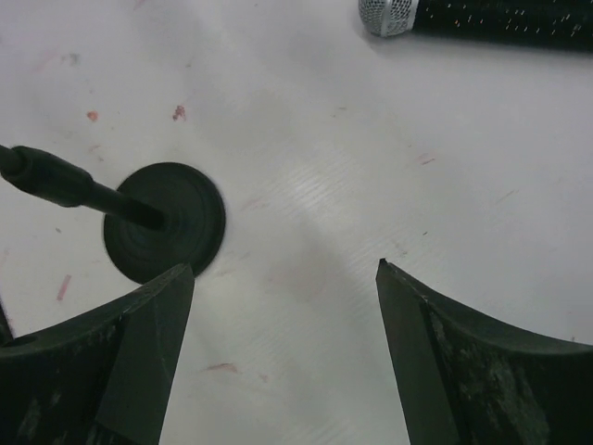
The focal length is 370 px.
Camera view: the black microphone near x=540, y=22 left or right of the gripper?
From what I can see, right.
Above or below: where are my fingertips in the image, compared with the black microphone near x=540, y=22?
The fingertips appear below the black microphone near x=540, y=22 in the image.
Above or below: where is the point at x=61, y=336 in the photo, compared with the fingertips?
In the photo, the point at x=61, y=336 is below the fingertips.
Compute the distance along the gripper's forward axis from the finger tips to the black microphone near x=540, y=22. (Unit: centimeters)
Still 21.7 cm.
